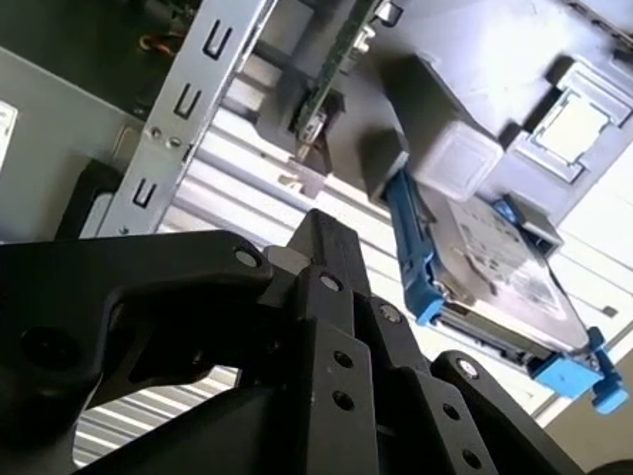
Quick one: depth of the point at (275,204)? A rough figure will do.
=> 391 mm
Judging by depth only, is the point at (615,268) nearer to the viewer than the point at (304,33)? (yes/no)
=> no
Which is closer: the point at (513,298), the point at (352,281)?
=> the point at (352,281)
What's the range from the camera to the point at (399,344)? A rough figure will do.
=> 115 mm
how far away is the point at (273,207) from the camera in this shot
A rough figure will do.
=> 391 mm
